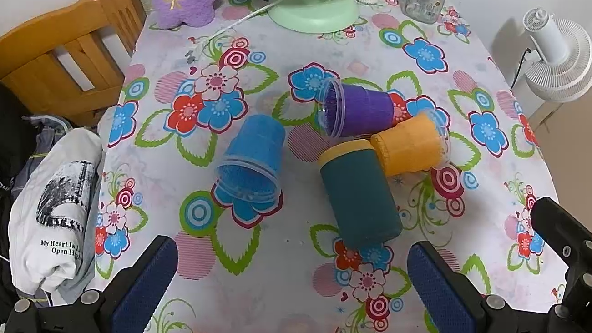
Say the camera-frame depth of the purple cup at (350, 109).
~30.7 centimetres

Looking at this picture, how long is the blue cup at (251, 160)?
~10.2 centimetres

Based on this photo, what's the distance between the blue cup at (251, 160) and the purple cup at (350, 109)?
~12.5 centimetres

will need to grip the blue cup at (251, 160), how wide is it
~6.2 centimetres

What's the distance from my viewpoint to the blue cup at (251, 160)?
~27.2 centimetres

